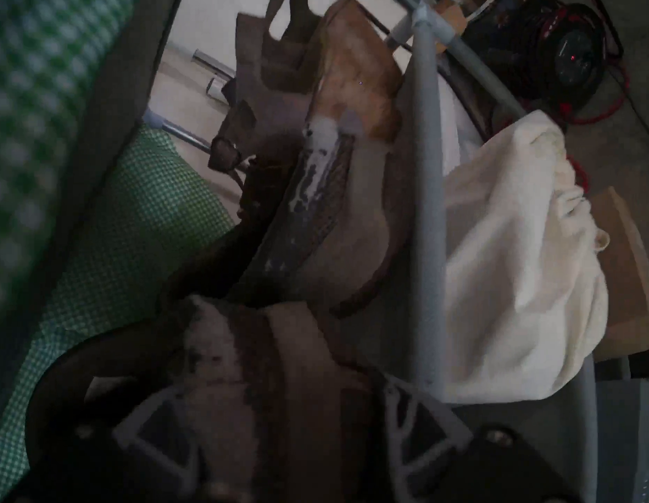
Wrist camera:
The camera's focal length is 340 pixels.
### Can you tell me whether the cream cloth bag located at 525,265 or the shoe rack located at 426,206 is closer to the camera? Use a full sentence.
Of the cream cloth bag located at 525,265 and the shoe rack located at 426,206, the one in front from the camera's view is the shoe rack.

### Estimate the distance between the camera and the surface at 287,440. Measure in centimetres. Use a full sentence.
The photo places the surface at 287,440 at a depth of 8 cm.

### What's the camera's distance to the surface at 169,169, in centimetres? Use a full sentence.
The surface at 169,169 has a depth from the camera of 37 cm.

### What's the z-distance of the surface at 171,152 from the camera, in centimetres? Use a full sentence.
From where the picture was taken, the surface at 171,152 is about 39 cm away.

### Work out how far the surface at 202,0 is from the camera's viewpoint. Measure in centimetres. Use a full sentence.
The surface at 202,0 sits 57 cm from the camera.

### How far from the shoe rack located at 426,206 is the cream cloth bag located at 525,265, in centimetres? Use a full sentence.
The distance from the cream cloth bag located at 525,265 to the shoe rack located at 426,206 is 10 cm.

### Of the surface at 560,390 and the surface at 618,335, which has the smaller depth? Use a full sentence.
Comparing the surface at 560,390 and the surface at 618,335, the smaller distance from the camera belongs to the surface at 560,390.

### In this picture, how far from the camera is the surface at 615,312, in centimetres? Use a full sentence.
Seen from the camera, the surface at 615,312 lies at a depth of 26 cm.

